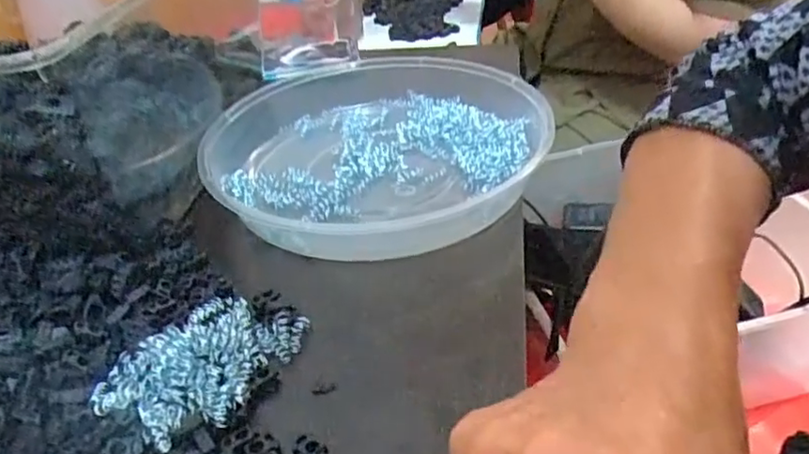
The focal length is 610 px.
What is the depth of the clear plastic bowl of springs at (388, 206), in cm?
43.5
